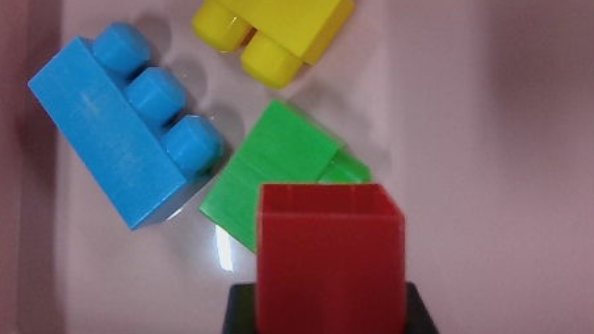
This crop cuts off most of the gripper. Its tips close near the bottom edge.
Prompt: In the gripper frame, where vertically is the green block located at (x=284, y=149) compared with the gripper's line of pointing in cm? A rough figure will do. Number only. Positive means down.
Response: -2

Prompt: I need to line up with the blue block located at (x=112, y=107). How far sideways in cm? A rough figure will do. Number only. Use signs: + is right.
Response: -9

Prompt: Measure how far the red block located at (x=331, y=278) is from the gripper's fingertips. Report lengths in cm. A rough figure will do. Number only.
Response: 4

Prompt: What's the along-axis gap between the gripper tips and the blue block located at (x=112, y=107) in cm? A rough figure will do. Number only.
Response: 14

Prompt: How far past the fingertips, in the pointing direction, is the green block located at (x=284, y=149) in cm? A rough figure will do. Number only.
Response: 12

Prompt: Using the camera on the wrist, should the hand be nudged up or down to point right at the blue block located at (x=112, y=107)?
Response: up

